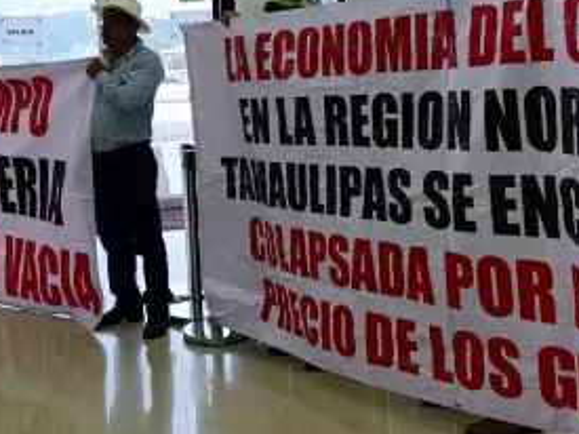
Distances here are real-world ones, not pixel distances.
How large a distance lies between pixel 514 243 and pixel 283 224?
1083 mm

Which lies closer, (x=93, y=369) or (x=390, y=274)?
(x=390, y=274)

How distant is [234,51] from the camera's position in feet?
12.3

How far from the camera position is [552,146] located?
2.65 meters

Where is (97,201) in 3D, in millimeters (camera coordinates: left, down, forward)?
(946, -77, 4335)

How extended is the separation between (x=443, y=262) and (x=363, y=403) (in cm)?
73

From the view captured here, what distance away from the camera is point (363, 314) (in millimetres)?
3343

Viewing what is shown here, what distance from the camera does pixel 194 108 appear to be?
4026mm

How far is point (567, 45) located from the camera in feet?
8.38

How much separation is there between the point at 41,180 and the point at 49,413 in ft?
4.45

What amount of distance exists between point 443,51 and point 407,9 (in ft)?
0.71

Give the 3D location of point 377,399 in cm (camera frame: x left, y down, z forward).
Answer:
(-33, 68, 349)

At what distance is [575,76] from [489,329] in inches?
33.8

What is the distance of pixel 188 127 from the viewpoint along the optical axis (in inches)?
361

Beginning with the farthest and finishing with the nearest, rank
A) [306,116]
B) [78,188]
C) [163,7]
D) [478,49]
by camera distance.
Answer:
[163,7], [78,188], [306,116], [478,49]

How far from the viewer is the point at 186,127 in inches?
364

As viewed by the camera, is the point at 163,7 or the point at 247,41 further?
the point at 163,7

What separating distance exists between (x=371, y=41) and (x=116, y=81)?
1.40m

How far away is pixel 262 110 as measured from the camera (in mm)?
3646

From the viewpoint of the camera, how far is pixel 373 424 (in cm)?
327

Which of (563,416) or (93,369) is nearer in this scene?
(563,416)

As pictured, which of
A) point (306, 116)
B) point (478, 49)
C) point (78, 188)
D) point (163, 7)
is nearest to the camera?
point (478, 49)

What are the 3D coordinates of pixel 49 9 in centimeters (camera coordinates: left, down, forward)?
(240, -207, 858)
